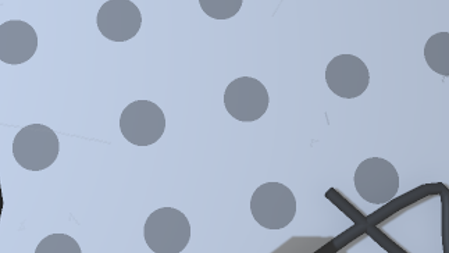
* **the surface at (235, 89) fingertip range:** 8.7 cm
